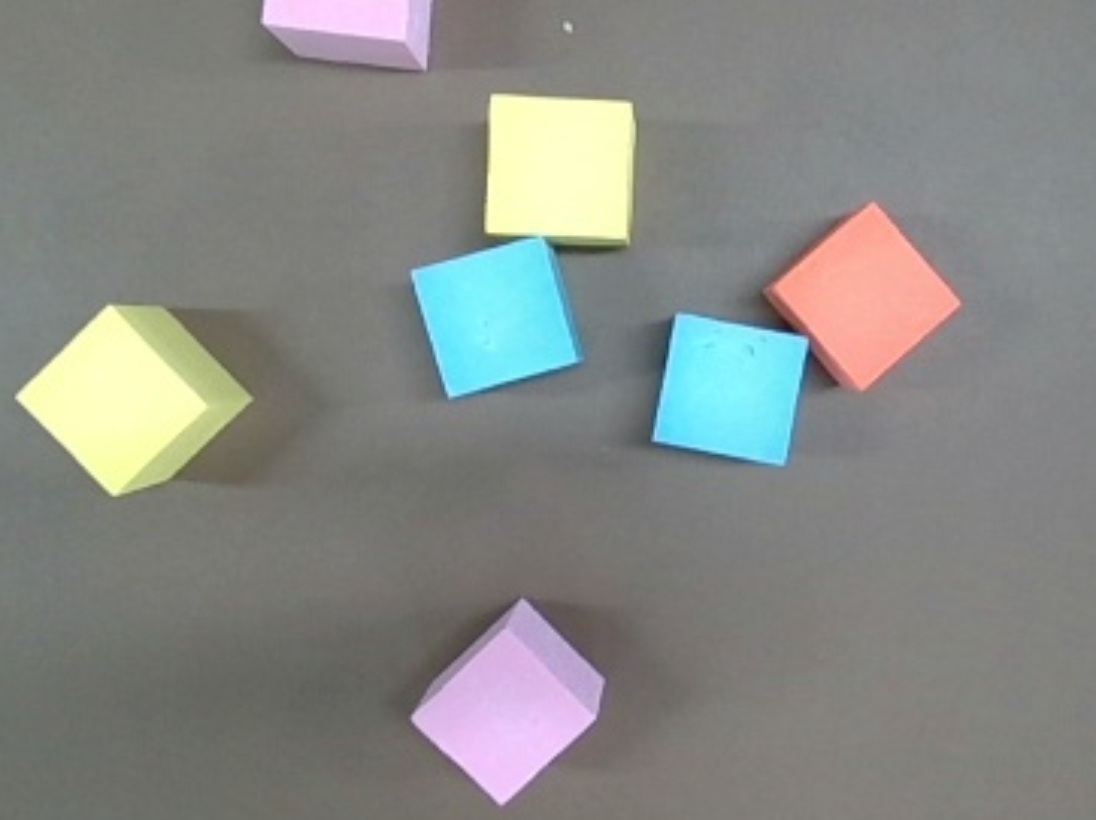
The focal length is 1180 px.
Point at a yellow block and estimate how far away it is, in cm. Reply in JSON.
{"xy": [131, 394], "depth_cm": 51.5}
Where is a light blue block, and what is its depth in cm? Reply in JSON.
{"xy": [495, 304], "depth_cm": 51.9}
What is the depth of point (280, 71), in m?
0.563
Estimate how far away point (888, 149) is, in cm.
57.2
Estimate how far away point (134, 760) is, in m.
0.591
